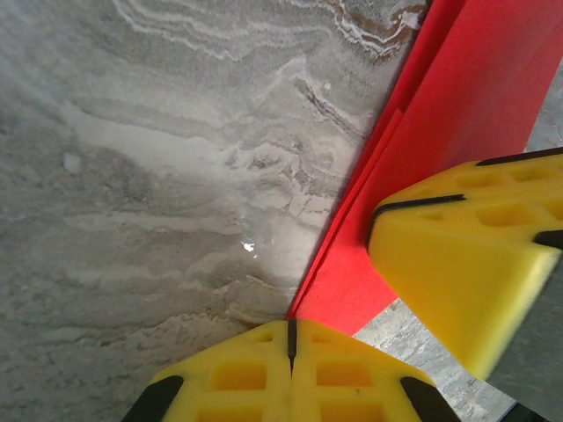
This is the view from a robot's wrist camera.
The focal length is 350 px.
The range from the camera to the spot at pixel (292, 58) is 70 millimeters.
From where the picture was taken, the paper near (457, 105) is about 106 millimeters away.
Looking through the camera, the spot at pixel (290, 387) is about 60 millimeters away.
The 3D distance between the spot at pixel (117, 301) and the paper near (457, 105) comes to 107 millimeters.
